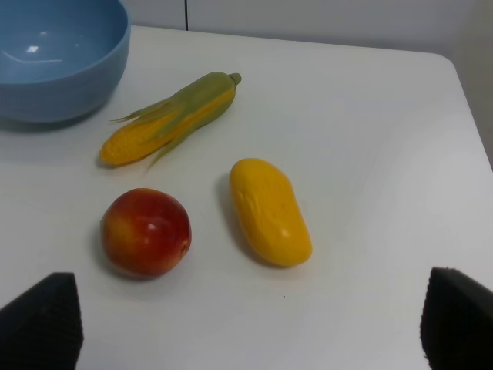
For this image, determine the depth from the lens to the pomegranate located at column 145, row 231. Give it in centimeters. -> Estimated at 38.2 cm.
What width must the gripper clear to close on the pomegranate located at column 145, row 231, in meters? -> My estimate is 0.075 m.
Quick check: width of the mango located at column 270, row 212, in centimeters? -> Looks like 5.9 cm.
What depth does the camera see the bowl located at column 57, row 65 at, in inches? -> I'd estimate 23.3 in.
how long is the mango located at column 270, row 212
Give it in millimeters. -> About 114 mm.
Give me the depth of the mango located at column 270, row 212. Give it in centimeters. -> It's roughly 42.3 cm from the lens.
